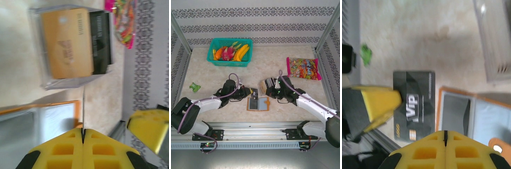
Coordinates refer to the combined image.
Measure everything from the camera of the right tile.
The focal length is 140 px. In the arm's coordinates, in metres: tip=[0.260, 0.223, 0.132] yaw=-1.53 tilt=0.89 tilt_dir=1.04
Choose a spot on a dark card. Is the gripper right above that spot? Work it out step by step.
Dark card: pixel (417, 88)
Going straight down, the gripper lands at: (508, 114)
Gap right in the picture ~ -0.066 m
Gap up in the picture ~ 0.033 m
Picture right, in the arm's axes = (cos(yaw), sin(yaw)) = (cos(-1.53), sin(-1.53)) = (0.041, -0.999)
Picture up, in the arm's axes = (-sin(yaw), cos(yaw)) = (0.999, 0.041)
Move = gap right * picture right + gap up * picture up = -0.066 * (0.041, -0.999) + 0.033 * (0.999, 0.041) = (0.030, 0.067) m
Goal = tip + move = (0.260, 0.223) + (0.030, 0.067) = (0.290, 0.290) m
Length of the move = sqrt(0.030**2 + 0.067**2) = 0.073 m
Lined up (within 0.02 m)? 0.073 >= 0.02, so no
